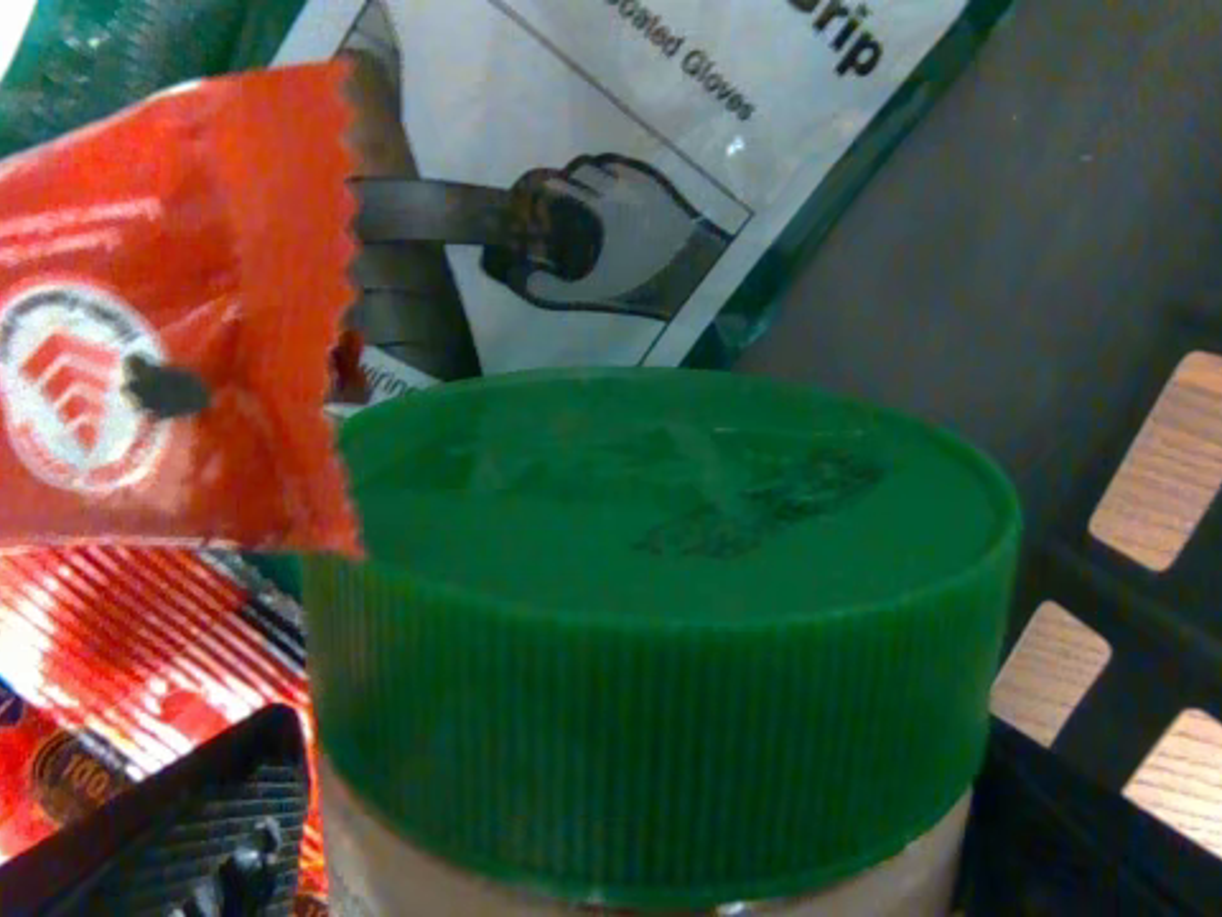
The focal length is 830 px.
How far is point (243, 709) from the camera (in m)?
0.10
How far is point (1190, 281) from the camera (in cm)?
10.3
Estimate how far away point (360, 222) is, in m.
0.09
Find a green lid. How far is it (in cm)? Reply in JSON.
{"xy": [655, 635], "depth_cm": 5.5}
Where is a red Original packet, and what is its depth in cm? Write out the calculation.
Position in the image: (67, 314)
Edges: (61, 142), (81, 539)
Apparent size = sqrt((81 - 61)**2 + (539 - 142)**2) = 398 px
Real size ~ 2.6 cm
Distance = focal length * real size / apparent size = 830 * 2.6 / 398 = 5.4 cm
